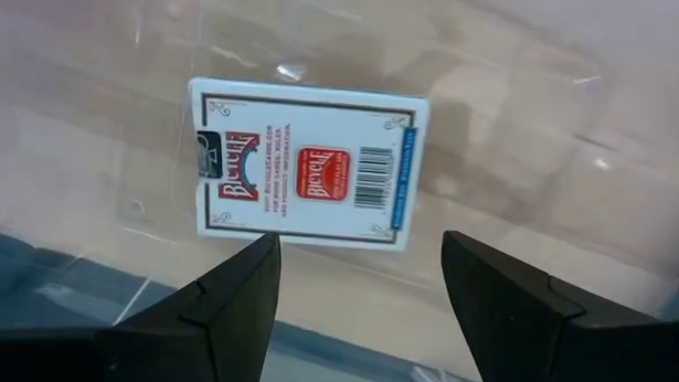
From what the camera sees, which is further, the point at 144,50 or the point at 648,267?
the point at 648,267

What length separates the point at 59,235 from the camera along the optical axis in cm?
18.2

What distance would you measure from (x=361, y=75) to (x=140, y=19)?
96 millimetres

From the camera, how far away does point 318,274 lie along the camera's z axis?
0.188 metres

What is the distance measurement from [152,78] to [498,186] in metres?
0.166

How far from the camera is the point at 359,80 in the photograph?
0.516ft

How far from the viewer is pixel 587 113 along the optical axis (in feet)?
0.527

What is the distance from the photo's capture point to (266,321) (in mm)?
87

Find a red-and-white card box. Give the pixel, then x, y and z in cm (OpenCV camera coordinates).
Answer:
(309,166), at (-1.2, -1.0, 14.6)

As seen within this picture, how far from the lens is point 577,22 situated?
0.147m

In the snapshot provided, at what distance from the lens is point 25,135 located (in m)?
0.165

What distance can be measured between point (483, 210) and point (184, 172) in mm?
145

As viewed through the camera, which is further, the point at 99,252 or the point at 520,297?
the point at 99,252

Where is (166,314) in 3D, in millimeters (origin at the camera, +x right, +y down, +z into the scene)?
(-30, 21, 61)

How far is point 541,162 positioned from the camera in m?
0.169

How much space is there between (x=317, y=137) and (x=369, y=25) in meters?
0.053

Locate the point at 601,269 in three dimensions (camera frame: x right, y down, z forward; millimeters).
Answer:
(136, 41, 186)

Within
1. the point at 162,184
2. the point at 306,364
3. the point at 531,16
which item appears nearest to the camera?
the point at 531,16
